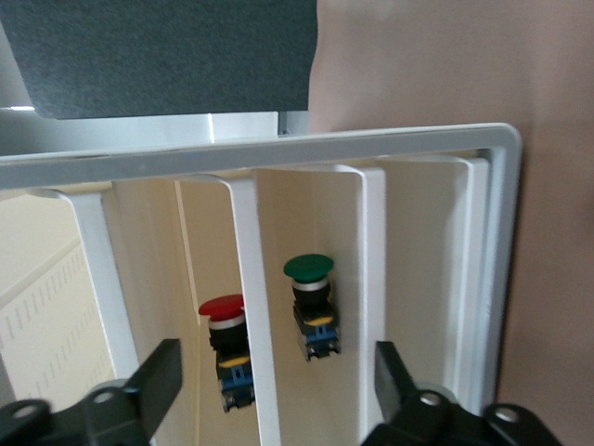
the red button at column 225, row 307 to the green round cap at column 308, row 268 dist: 67 mm
the green round cap real-world length: 37 mm
the red button depth (from camera): 259 mm
